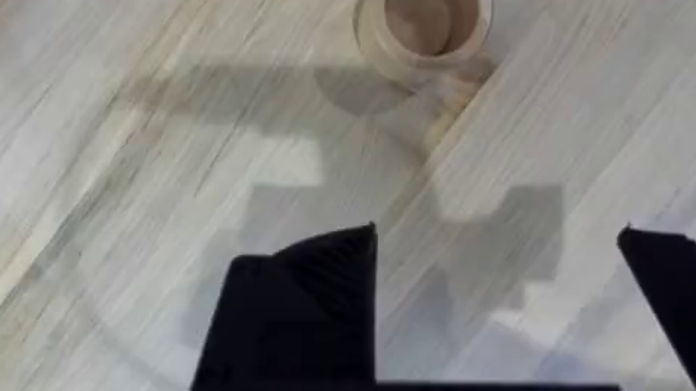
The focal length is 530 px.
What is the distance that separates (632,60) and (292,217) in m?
0.222

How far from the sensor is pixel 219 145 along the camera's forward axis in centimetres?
30.1

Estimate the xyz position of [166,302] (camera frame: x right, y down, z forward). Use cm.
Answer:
(-10.3, 6.1, 30.9)

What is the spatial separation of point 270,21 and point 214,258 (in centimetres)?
13.6

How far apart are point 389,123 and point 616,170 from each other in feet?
0.468

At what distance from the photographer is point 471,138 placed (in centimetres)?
30.9

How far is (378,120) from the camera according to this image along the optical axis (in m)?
0.305

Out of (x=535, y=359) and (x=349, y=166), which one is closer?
(x=349, y=166)

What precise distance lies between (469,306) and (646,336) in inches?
4.73

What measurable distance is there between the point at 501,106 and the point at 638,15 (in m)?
0.098

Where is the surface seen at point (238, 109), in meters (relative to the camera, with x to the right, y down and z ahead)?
(-0.060, -0.048, 0.300)

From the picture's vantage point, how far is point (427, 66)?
0.247 m

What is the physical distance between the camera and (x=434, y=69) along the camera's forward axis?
248mm

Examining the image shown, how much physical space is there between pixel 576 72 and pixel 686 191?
104 mm

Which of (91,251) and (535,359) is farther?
(535,359)

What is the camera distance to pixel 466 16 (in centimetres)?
26.1

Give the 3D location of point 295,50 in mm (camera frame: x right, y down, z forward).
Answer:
(-29, -80, 298)

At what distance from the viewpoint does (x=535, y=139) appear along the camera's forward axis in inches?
12.26

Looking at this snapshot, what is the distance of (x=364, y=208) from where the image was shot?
0.310 meters

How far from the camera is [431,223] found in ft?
1.027

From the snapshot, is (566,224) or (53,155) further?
(566,224)
